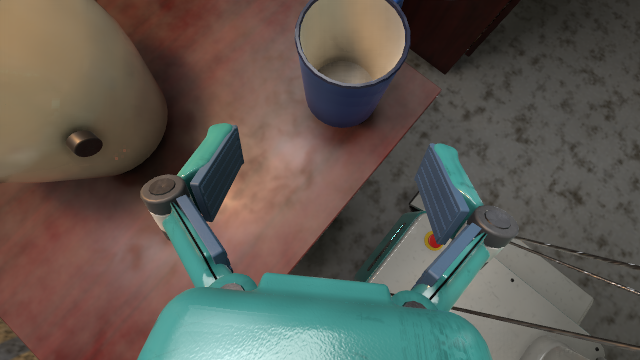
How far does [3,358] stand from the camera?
1.086 feet

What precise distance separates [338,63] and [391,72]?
0.109 meters

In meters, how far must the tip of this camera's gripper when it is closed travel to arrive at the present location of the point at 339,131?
0.133

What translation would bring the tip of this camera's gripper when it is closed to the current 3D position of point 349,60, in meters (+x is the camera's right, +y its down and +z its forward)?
(0.026, -0.113, 0.135)

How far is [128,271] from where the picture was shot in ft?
0.780

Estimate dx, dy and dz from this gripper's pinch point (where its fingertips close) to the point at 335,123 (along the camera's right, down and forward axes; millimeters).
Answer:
(10, -42, 117)

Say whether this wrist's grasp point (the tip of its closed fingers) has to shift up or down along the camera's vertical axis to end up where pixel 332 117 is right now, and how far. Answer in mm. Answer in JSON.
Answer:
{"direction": "up", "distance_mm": 44}

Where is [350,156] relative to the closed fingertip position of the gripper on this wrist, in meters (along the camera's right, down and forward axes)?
(0.025, -0.009, 0.123)

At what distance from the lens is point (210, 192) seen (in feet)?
0.343

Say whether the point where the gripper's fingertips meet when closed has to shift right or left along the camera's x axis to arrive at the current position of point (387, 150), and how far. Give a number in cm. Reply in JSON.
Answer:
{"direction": "right", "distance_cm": 6.4}

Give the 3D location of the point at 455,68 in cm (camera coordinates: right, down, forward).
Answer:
(50.3, -41.4, 93.5)

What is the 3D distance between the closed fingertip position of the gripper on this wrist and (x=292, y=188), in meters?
0.124

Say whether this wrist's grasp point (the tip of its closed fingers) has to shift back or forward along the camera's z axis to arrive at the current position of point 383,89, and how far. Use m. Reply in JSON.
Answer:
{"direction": "forward", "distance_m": 0.067}

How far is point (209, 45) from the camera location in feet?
0.909

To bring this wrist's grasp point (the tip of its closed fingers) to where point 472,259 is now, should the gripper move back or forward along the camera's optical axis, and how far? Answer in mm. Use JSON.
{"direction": "back", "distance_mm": 50}

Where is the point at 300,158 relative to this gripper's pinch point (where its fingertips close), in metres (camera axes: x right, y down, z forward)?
(-0.026, -0.007, 0.122)

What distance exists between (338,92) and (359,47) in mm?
92

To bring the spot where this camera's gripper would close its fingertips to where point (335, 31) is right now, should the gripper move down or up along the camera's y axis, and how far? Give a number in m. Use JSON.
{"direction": "up", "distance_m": 0.121}

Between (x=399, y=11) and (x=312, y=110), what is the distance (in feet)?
0.362

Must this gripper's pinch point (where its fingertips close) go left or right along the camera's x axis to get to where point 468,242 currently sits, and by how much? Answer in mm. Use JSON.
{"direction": "right", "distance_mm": 44}
